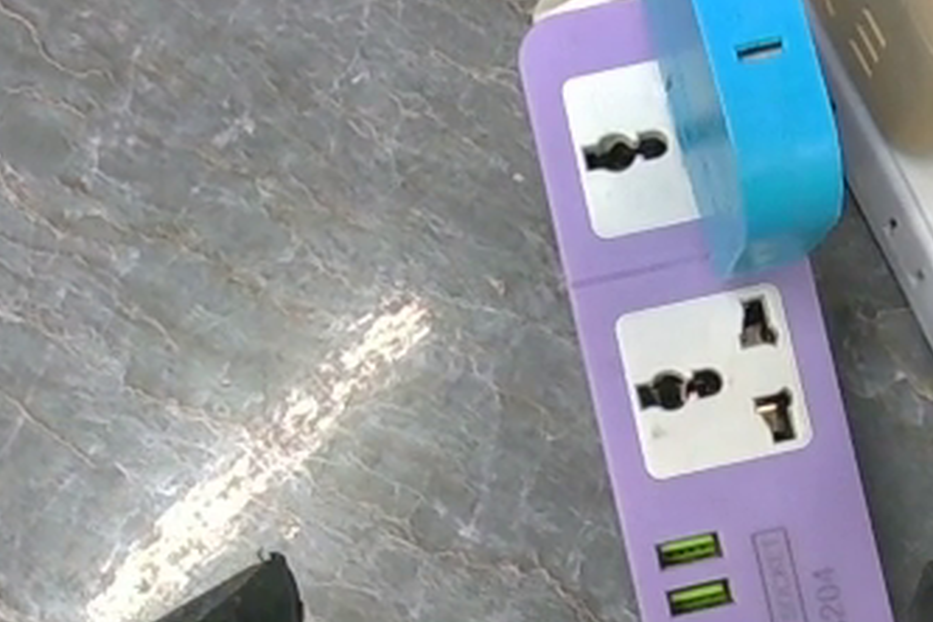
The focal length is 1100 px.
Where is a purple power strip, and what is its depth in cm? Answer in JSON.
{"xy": [808, 614], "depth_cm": 21.5}
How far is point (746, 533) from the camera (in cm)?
21.6
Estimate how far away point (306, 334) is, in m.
0.253
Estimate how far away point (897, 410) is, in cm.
25.1
